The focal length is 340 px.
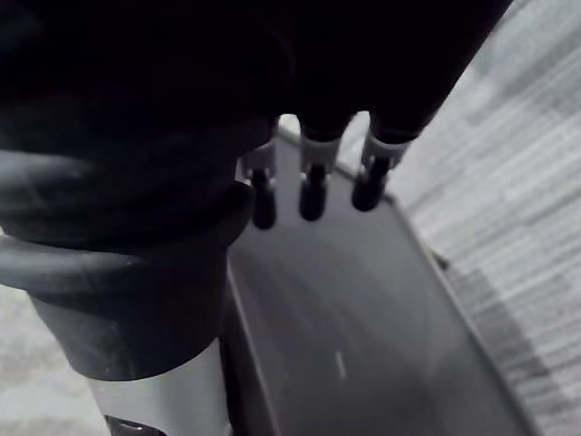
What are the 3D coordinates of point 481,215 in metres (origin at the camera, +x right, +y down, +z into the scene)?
(0.327, -0.003, 0.584)

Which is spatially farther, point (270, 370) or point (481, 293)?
point (481, 293)

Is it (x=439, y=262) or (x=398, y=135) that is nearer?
(x=398, y=135)

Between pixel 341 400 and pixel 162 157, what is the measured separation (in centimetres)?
17.4

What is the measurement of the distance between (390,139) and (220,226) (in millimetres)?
70

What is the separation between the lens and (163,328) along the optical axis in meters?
0.064

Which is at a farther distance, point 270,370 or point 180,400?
point 270,370

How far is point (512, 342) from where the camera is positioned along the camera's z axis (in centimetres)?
50.9

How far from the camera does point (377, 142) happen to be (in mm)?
115

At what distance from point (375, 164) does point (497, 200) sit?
54.2 centimetres

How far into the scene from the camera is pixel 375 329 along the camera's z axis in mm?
239

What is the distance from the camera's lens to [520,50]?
1.972ft

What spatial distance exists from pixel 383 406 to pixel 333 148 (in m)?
0.163

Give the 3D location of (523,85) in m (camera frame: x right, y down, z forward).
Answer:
(0.387, -0.219, 0.585)

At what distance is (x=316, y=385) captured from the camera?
17.1 cm

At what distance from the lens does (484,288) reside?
1.815ft

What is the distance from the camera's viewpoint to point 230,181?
0.065 m

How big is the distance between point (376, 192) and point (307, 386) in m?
0.103

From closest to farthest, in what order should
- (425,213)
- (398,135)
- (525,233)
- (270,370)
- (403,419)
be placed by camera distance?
1. (398,135)
2. (270,370)
3. (403,419)
4. (525,233)
5. (425,213)

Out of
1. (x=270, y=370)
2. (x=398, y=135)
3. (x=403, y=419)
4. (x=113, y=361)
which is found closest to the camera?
(x=113, y=361)

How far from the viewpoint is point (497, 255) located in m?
0.551

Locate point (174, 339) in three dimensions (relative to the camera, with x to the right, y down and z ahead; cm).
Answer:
(-2.4, 2.5, 6.7)
